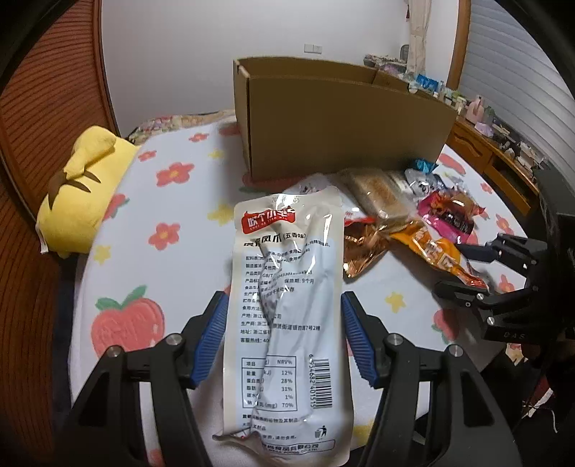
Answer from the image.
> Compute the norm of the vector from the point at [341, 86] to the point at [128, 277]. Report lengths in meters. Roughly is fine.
My estimate is 0.27m.
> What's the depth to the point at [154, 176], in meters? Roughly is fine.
About 0.25m.
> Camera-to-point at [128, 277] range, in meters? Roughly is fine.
0.16m.
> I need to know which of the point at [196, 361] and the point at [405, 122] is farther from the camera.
The point at [405, 122] is more distant.
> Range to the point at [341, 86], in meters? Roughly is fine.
0.17m, roughly.
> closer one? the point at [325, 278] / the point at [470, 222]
The point at [325, 278] is the nearer one.
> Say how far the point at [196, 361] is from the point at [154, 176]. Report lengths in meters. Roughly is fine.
They're about 0.27m apart.
